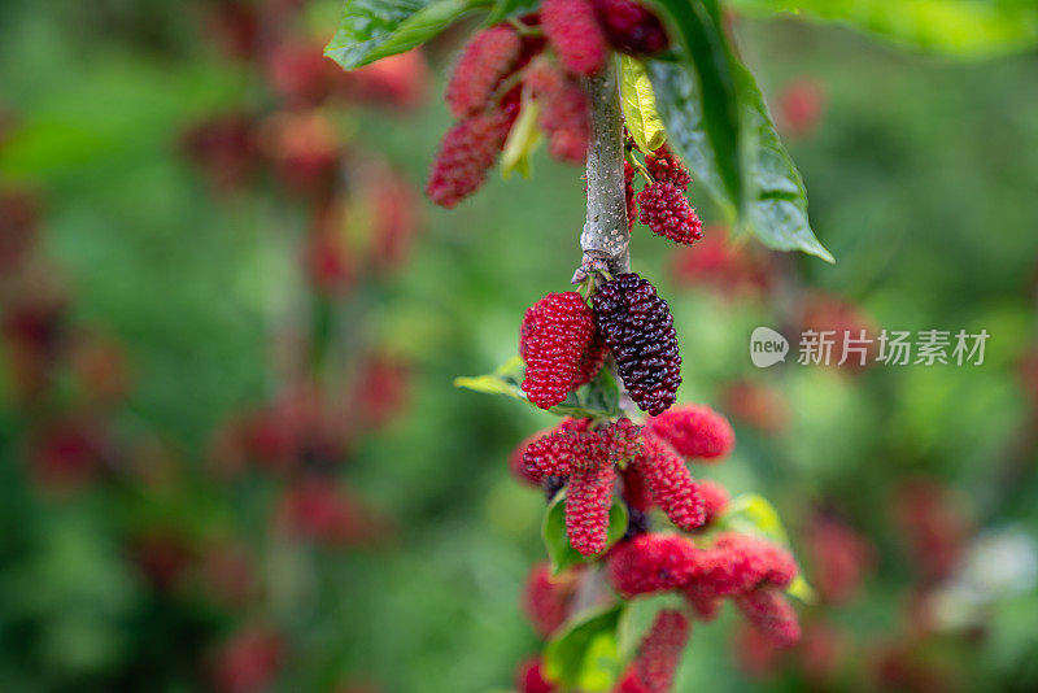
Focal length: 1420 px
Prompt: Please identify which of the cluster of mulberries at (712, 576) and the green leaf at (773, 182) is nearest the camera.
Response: The green leaf

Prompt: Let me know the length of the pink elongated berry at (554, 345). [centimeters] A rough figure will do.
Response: 2 centimeters

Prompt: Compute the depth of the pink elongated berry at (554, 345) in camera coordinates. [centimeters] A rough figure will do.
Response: 26 centimeters

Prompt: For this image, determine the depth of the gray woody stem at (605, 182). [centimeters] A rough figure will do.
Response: 26 centimeters

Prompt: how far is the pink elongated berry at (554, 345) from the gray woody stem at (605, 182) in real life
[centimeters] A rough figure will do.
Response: 3 centimeters

